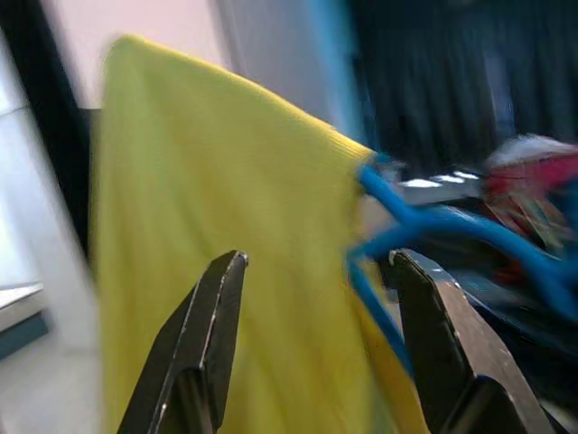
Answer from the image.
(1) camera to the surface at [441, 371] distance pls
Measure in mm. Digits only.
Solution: 75
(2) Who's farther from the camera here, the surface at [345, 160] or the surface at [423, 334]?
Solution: surface at [345, 160]
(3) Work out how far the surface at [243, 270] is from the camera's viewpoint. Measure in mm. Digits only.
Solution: 104
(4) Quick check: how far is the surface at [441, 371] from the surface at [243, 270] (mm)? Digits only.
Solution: 55
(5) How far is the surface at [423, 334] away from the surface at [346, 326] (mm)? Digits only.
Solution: 30
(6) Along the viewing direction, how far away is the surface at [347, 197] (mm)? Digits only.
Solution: 111
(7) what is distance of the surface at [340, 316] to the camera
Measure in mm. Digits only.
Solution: 111
